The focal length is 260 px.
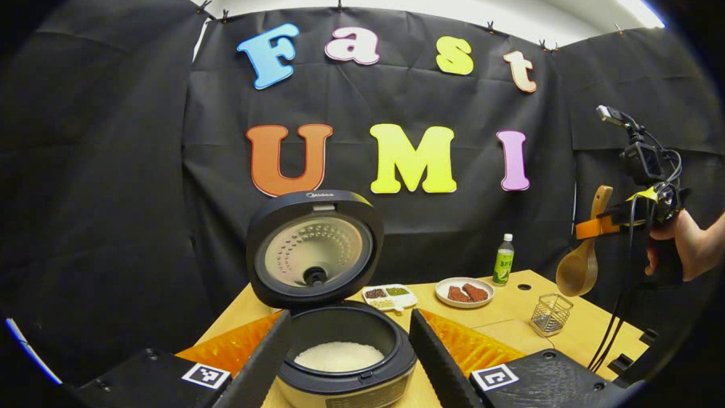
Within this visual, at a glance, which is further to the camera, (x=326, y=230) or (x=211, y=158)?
(x=211, y=158)

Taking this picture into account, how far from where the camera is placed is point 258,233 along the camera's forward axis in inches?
11.81

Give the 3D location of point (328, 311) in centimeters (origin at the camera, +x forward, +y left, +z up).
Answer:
(40.7, 5.9, -21.3)

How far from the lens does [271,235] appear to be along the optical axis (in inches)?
12.29

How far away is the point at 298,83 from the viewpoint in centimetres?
80.5

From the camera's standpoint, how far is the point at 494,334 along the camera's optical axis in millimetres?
462

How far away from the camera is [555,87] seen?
807mm

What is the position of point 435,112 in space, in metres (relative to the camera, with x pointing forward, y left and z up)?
(0.886, -0.278, 0.396)

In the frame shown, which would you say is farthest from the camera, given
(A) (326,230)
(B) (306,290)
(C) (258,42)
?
(C) (258,42)

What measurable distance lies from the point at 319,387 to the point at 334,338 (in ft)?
0.665

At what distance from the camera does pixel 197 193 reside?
0.785 metres

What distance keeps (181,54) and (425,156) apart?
3.508ft

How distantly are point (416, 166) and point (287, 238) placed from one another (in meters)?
0.673

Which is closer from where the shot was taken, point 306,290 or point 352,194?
point 352,194

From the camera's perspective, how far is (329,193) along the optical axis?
1.075 feet

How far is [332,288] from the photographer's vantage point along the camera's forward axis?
0.410 m

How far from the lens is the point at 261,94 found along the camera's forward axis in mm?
790

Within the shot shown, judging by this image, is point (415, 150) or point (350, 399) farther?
point (415, 150)

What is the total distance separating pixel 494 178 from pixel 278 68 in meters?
0.968

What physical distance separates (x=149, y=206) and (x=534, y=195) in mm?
1451

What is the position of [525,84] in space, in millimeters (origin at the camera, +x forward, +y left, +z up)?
(856, -734, 616)

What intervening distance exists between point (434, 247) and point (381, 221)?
2.083 feet

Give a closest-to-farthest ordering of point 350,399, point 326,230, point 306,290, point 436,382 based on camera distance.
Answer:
1. point 436,382
2. point 350,399
3. point 326,230
4. point 306,290
